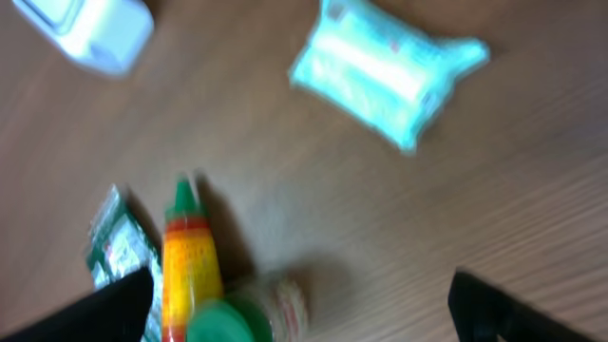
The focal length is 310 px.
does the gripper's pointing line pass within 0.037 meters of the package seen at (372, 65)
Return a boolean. False
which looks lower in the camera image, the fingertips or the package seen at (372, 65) The fingertips
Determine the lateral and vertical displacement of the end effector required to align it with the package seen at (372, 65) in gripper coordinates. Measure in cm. Right: 4.8 centimeters; up: 4.9 centimeters
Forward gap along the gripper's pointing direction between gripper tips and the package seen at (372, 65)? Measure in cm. 15.0 centimeters
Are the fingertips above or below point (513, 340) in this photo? Above
